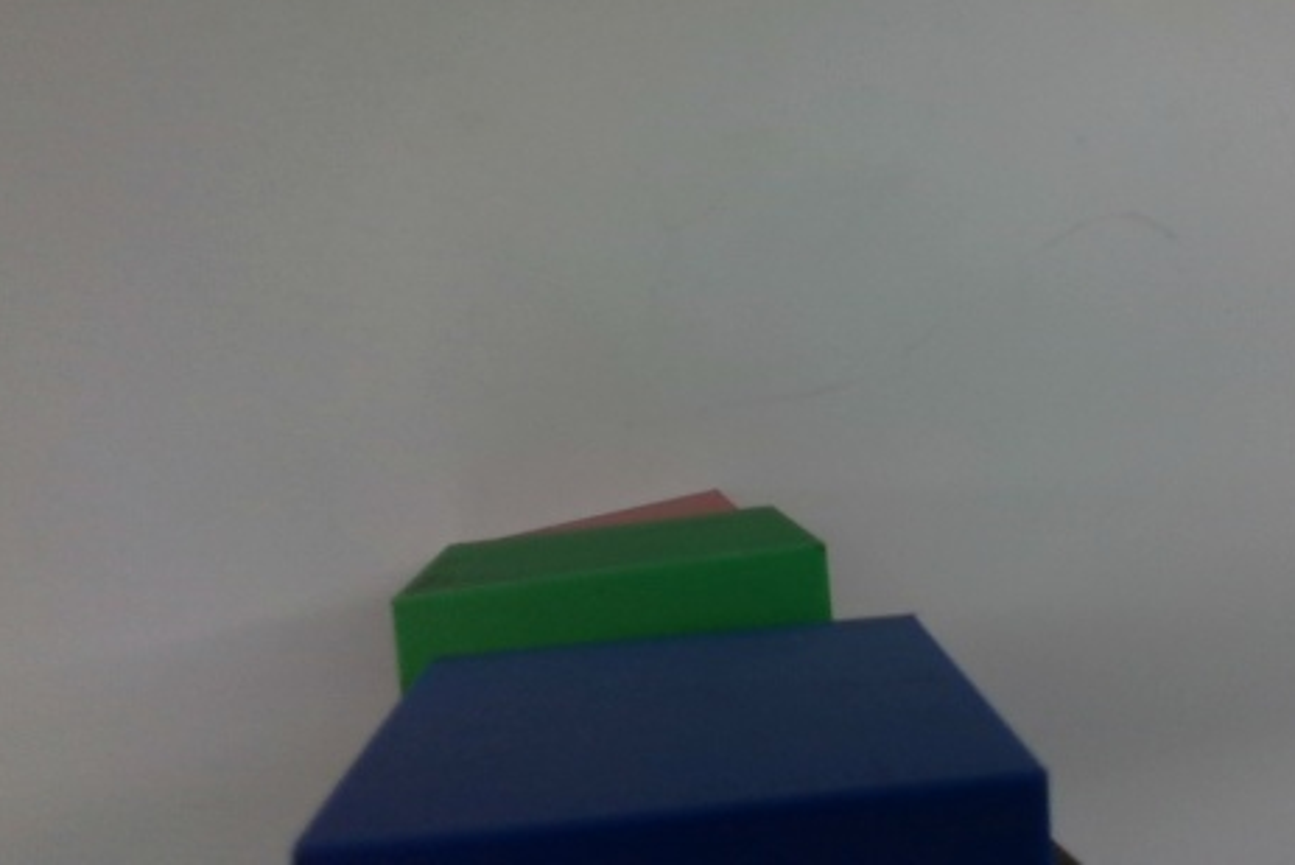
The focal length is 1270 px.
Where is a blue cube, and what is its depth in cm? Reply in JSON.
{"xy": [790, 743], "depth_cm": 16.1}
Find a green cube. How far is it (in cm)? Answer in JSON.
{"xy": [714, 572], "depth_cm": 20.3}
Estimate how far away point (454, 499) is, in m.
0.238
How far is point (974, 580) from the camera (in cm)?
24.6
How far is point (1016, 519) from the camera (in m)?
0.245
